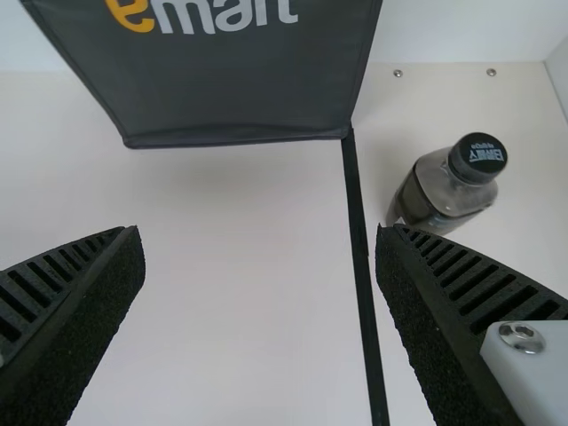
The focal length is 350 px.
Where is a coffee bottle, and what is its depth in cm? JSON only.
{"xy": [448, 185], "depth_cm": 29.3}
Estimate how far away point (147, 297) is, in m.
0.386
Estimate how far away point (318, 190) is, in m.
0.438
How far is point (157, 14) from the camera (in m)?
0.273
